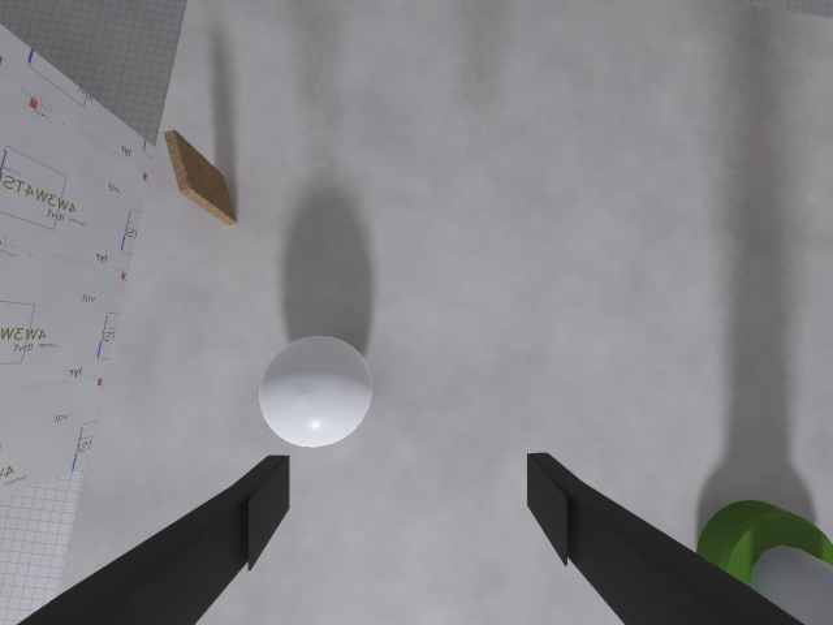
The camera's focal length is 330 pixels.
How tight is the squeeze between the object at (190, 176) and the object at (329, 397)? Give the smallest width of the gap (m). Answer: roughly 0.10 m
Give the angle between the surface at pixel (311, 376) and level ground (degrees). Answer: roughly 21 deg
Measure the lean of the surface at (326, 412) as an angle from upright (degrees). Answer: roughly 65 deg
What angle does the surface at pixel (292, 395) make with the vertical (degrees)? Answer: roughly 80 deg
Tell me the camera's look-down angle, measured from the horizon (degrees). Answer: roughly 84 deg
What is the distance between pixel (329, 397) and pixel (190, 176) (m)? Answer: roughly 0.16 m
